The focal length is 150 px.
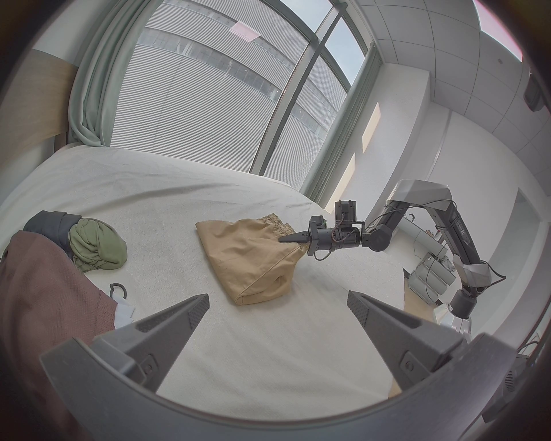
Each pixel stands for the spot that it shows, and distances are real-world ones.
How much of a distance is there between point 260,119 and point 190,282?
1.491 meters

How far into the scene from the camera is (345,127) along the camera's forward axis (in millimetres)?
1689

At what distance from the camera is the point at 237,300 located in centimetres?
24.3

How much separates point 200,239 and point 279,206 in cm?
54.7

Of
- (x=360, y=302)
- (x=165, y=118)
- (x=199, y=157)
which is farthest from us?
(x=199, y=157)

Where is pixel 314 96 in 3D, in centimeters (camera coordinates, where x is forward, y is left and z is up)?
(131.1, -42.9, 136.6)

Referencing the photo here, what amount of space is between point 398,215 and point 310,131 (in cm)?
164.2

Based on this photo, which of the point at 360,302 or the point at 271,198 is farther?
the point at 271,198

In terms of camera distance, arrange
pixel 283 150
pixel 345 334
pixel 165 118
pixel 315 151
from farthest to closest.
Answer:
pixel 315 151 → pixel 283 150 → pixel 165 118 → pixel 345 334

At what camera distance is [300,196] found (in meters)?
1.380

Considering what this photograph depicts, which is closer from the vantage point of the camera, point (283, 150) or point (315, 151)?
point (283, 150)

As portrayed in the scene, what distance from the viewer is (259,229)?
41.9 centimetres

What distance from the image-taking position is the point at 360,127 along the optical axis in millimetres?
1752

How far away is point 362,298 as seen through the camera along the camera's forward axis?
7.8 cm

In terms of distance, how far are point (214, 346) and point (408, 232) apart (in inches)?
98.42

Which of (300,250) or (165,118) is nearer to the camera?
(300,250)

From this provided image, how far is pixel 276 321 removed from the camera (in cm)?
24.9

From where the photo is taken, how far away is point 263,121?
4.274 ft

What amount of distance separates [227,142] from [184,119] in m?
0.422

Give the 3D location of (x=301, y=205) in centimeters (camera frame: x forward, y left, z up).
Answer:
(108.1, -19.2, 11.0)

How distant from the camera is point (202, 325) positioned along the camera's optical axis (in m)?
0.187

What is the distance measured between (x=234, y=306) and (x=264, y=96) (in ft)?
5.217

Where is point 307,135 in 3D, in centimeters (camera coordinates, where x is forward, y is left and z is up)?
(158.9, -38.2, 99.3)
